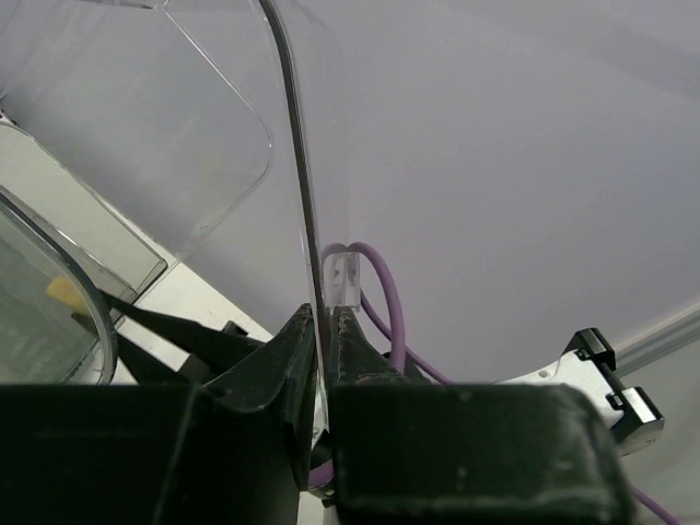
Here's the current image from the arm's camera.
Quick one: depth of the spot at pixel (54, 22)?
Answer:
55.9cm
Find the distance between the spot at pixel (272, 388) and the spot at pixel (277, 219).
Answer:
62.4cm
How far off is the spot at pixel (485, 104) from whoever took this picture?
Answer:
57.8cm
